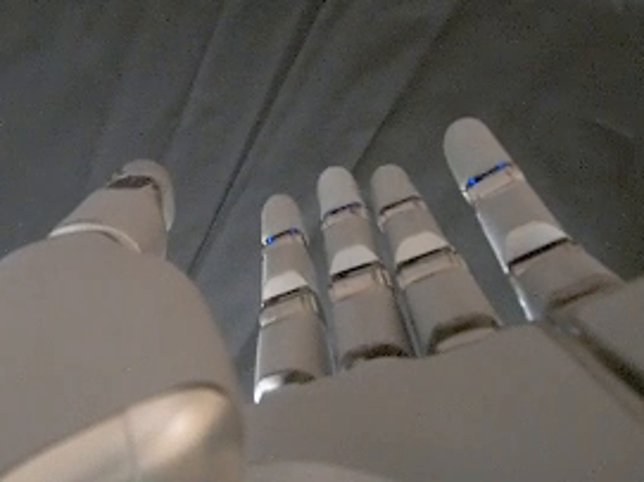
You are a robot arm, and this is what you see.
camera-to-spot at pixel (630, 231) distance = 52.2 cm
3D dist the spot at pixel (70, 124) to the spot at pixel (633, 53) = 57.7 cm
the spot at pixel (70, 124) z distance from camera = 61.0 cm
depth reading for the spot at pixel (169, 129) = 57.5 cm
